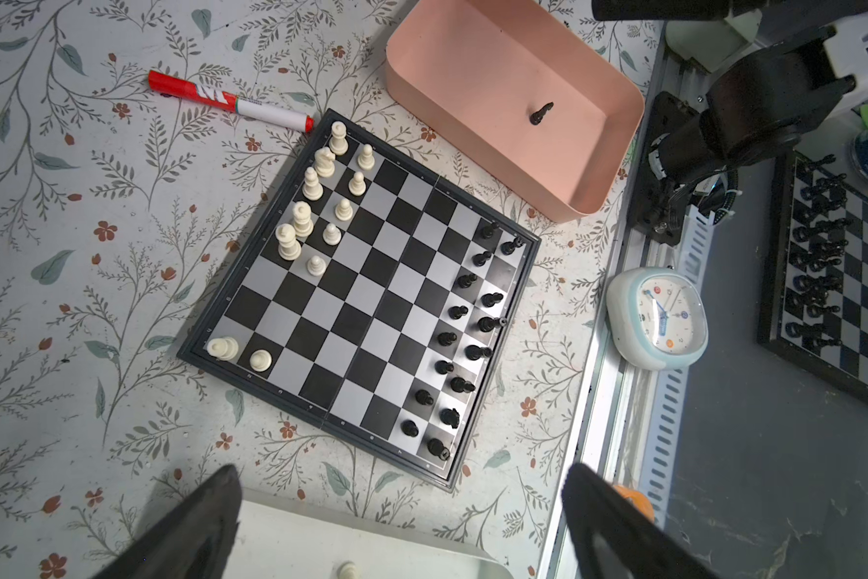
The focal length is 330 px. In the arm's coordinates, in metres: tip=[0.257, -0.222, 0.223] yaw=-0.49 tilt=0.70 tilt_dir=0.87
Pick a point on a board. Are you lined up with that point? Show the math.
Board: pixel (347, 327)
Where the gripper would land if lowered straight down: (358, 410)
Gap right in the image ≈ -0.011 m
Gap up in the image ≈ 0.065 m
Image right, in the arm's axes = (cos(yaw), sin(yaw)) = (cos(-0.49), sin(-0.49)) = (0.882, -0.471)
Image up, in the arm's axes = (-sin(yaw), cos(yaw)) = (0.471, 0.882)
Move = gap right × image right + gap up × image up = -0.011 × (0.882, -0.471) + 0.065 × (0.471, 0.882) = (0.021, 0.063) m
Target = tip + move = (0.257, -0.222) + (0.021, 0.063) = (0.278, -0.159) m
Length of the move = √(0.021² + 0.063²) = 0.066 m
Lined up (within 0.02 m)? 0.066 ≥ 0.02, so no
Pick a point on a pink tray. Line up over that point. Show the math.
Pink tray: pixel (484, 60)
Where the gripper would land if lowered straight down: (358, 410)
Gap right in the image ≈ 0.141 m
Gap up in the image ≈ 0.369 m
Image right, in the arm's axes = (cos(yaw), sin(yaw)) = (cos(-0.49), sin(-0.49)) = (0.882, -0.471)
Image up, in the arm's axes = (-sin(yaw), cos(yaw)) = (0.471, 0.882)
Move = gap right × image right + gap up × image up = 0.141 × (0.882, -0.471) + 0.369 × (0.471, 0.882) = (0.298, 0.259) m
Target = tip + move = (0.257, -0.222) + (0.298, 0.259) = (0.555, 0.037) m
Length of the move = √(0.298² + 0.259²) = 0.395 m
Lined up to begin with (within 0.02 m)? 0.395 ≥ 0.02, so no
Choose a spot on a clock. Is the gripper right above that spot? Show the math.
Clock: pixel (654, 303)
Where the gripper would land if lowered straight down: (358, 410)
Gap right in the image ≈ 0.312 m
Gap up in the image ≈ 0.096 m
Image right, in the arm's axes = (cos(yaw), sin(yaw)) = (cos(-0.49), sin(-0.49)) = (0.882, -0.471)
Image up, in the arm's axes = (-sin(yaw), cos(yaw)) = (0.471, 0.882)
Move = gap right × image right + gap up × image up = 0.312 × (0.882, -0.471) + 0.096 × (0.471, 0.882) = (0.320, -0.062) m
Target = tip + move = (0.257, -0.222) + (0.320, -0.062) = (0.577, -0.284) m
Length of the move = √(0.320² + (-0.062)²) = 0.326 m
Lined up (within 0.02 m)? 0.326 ≥ 0.02, so no
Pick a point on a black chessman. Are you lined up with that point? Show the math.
Black chessman: pixel (448, 415)
Where the gripper would land if lowered straight down: (358, 410)
Gap right in the image ≈ 0.076 m
Gap up in the image ≈ -0.005 m
Image right, in the arm's axes = (cos(yaw), sin(yaw)) = (cos(-0.49), sin(-0.49)) = (0.882, -0.471)
Image up, in the arm's axes = (-sin(yaw), cos(yaw)) = (0.471, 0.882)
Move = gap right × image right + gap up × image up = 0.076 × (0.882, -0.471) + (-0.005) × (0.471, 0.882) = (0.065, -0.040) m
Target = tip + move = (0.257, -0.222) + (0.065, -0.040) = (0.322, -0.262) m
Length of the move = √(0.065² + (-0.040)²) = 0.076 m
Lined up (within 0.02 m)? 0.076 ≥ 0.02, so no
